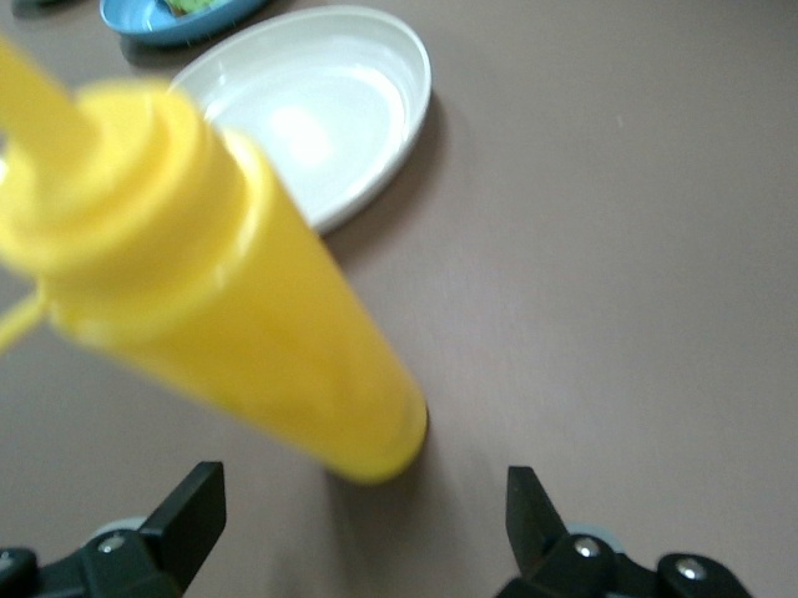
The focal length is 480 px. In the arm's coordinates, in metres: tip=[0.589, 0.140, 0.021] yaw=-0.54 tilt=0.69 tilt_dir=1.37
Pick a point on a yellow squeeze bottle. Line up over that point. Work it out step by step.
Yellow squeeze bottle: pixel (172, 258)
Where the gripper would land: (370, 476)
Offset right in the picture ≈ 0.008 m, after correcting for the viewing angle (in raw pixels, the point is left of the landing spot)
Offset up in the picture ≈ 0.010 m
Picture right, in the arm's axes = (cos(yaw), sin(yaw)) = (cos(-0.54), sin(-0.54)) = (0.858, -0.514)
Picture up, in the arm's axes = (-sin(yaw), cos(yaw)) = (0.514, 0.858)
Move = offset right * picture right + offset up * picture up = 0.008 * (0.858, -0.514) + 0.010 * (0.514, 0.858) = (0.012, 0.004) m
Goal = tip + move = (0.589, 0.140) + (0.012, 0.004) = (0.601, 0.144) m
Length of the move = sqrt(0.012^2 + 0.004^2) = 0.013 m
Lined up before moving (within 0.02 m)? 0.013 < 0.02, so yes
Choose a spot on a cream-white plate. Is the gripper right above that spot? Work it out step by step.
Cream-white plate: pixel (328, 86)
Where the gripper would land: (370, 476)
Offset right in the picture ≈ -0.039 m
Offset up in the picture ≈ 0.248 m
Picture right, in the arm's axes = (cos(yaw), sin(yaw)) = (cos(-0.54), sin(-0.54)) = (0.858, -0.514)
Picture up, in the arm's axes = (-sin(yaw), cos(yaw)) = (0.514, 0.858)
Move = offset right * picture right + offset up * picture up = -0.039 * (0.858, -0.514) + 0.248 * (0.514, 0.858) = (0.094, 0.233) m
Goal = tip + move = (0.589, 0.140) + (0.094, 0.233) = (0.683, 0.373) m
Length of the move = sqrt(0.094^2 + 0.233^2) = 0.251 m
Lined up (within 0.02 m)? 0.251 >= 0.02, so no
